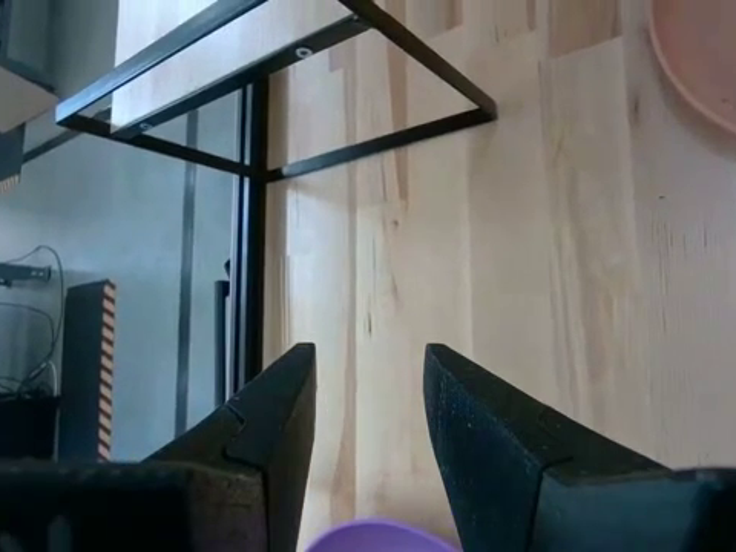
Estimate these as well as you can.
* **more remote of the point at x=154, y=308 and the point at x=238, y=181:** point at x=154, y=308
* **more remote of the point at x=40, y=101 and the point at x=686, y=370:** point at x=40, y=101
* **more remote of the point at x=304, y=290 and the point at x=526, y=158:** point at x=304, y=290
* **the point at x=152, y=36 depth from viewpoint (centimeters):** 28.6
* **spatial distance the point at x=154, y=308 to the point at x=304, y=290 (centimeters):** 178.0
